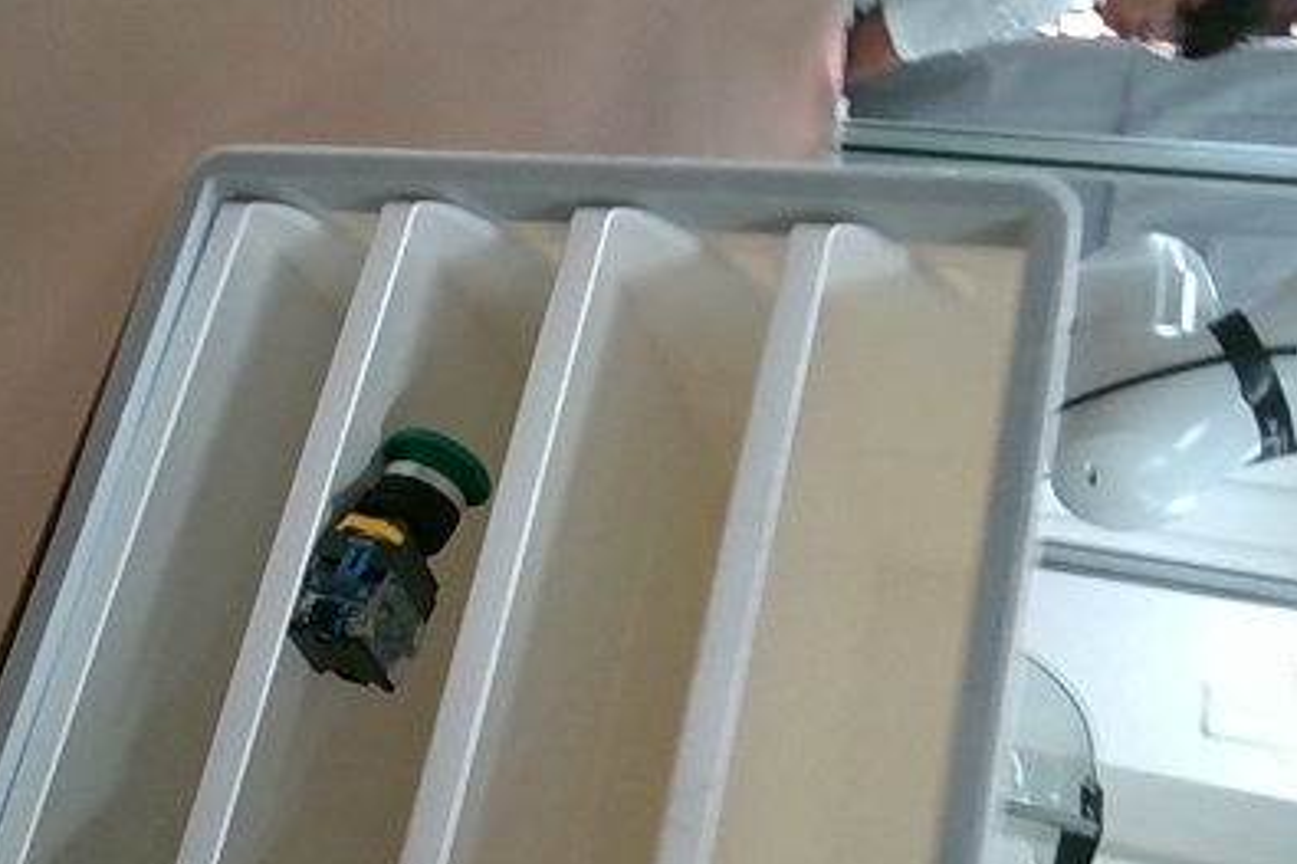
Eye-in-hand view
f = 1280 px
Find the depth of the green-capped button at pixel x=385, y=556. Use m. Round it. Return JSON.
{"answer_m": 0.38}
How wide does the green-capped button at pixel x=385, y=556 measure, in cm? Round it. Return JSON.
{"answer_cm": 4}
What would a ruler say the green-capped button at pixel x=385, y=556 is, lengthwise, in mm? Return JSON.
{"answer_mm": 83}
